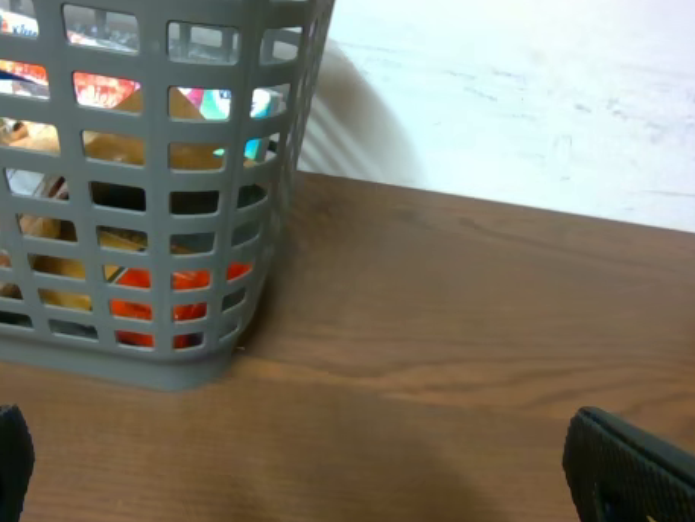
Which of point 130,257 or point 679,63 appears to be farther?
point 679,63

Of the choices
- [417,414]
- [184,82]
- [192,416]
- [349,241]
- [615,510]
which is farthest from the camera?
[349,241]

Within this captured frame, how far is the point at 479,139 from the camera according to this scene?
0.601m

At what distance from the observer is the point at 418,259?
19.11 inches

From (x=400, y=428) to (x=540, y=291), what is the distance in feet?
0.768

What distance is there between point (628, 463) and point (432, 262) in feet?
1.358

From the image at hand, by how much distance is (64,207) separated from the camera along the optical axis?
209 mm

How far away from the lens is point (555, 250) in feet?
1.817

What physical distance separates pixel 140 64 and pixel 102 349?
0.167 meters

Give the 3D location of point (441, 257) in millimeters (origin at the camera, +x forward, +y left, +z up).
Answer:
(496, -93, 3)

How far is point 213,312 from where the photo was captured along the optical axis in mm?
262

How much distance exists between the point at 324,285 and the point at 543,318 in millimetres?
194

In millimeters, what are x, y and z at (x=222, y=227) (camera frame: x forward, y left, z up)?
(226, 58, 16)

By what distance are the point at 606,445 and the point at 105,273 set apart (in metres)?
0.230

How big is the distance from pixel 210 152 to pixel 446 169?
455 mm

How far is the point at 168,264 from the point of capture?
0.229 m

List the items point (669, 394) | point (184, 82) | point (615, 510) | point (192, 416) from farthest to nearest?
point (669, 394) → point (192, 416) → point (184, 82) → point (615, 510)

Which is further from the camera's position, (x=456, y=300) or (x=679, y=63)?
(x=679, y=63)

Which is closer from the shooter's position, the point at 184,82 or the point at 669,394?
the point at 184,82

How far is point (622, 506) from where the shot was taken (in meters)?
0.083

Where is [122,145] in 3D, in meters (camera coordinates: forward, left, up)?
(0.203, 0.095, 0.049)

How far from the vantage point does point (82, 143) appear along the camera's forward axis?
0.192 meters

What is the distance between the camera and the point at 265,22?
0.176 metres
